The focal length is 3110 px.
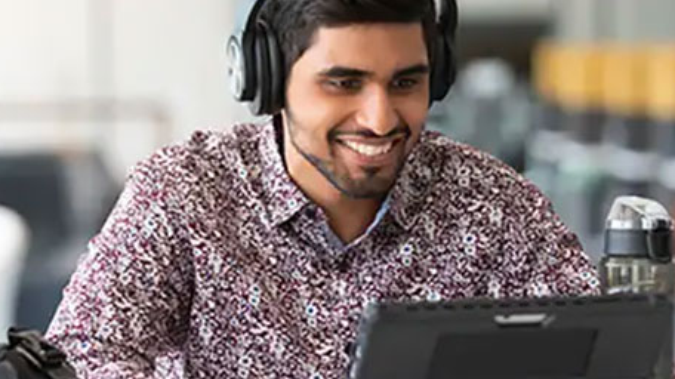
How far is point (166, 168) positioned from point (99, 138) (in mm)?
13756

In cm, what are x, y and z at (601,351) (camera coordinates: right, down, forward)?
(23, 14, 268)

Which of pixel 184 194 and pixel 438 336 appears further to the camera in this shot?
pixel 184 194

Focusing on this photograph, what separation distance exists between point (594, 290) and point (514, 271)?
136 millimetres

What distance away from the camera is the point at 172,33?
17.2 metres

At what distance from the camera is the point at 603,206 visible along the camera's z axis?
1397 cm

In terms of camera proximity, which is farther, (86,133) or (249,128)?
(86,133)

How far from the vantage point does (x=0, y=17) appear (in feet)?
55.2

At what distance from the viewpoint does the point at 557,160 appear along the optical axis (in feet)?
54.9

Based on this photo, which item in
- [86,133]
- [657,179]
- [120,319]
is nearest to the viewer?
[120,319]

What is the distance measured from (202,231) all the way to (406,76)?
281 millimetres

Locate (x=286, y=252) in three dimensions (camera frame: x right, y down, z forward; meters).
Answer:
(-0.05, 0.07, 3.29)

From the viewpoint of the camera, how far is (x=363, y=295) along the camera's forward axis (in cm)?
329

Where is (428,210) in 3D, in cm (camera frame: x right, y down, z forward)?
(10, 2, 339)

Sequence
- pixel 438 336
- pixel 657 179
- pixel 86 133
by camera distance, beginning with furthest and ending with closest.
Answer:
pixel 86 133 → pixel 657 179 → pixel 438 336

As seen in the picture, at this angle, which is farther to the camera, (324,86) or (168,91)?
(168,91)

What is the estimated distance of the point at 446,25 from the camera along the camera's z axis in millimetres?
3353

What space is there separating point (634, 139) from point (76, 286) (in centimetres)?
1138

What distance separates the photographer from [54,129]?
17019mm

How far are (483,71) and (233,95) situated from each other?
14.6m

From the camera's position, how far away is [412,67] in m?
3.16

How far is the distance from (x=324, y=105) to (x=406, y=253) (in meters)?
0.25

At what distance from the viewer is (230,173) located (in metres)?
3.34
